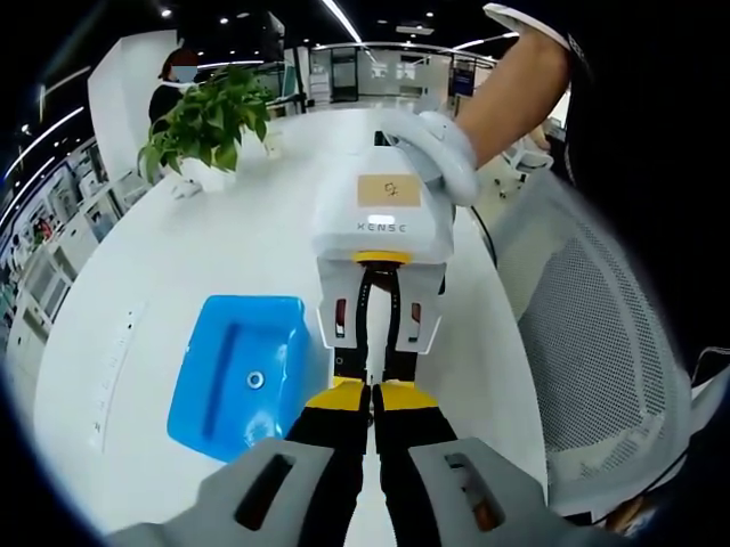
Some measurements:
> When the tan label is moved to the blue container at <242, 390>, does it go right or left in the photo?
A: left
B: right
A
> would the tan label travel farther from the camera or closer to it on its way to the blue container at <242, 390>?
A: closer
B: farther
B
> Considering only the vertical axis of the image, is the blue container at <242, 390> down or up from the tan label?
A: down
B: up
A
